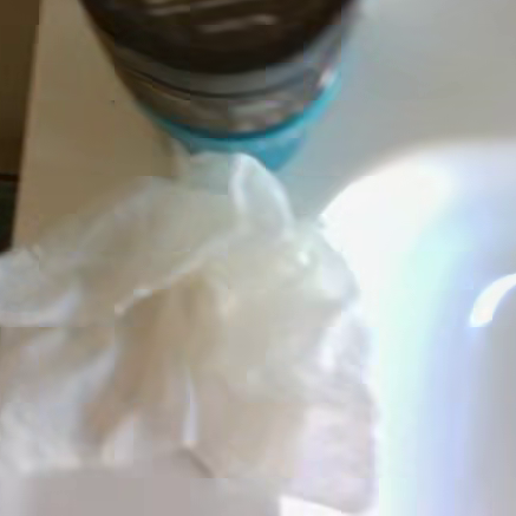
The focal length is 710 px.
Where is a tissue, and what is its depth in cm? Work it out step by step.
Pixel: (155, 328)
Edge pixels: (119, 465), (142, 182)
Size in the image = sqrt((142 - 119)^2 + (465 - 182)^2) = 284 px
Actual size ≈ 10.1 cm
Depth = focal length * actual size / size in the image = 710 * 10.1 / 284 = 25.2 cm
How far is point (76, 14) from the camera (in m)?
0.279
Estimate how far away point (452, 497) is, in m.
0.300
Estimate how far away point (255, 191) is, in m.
0.242
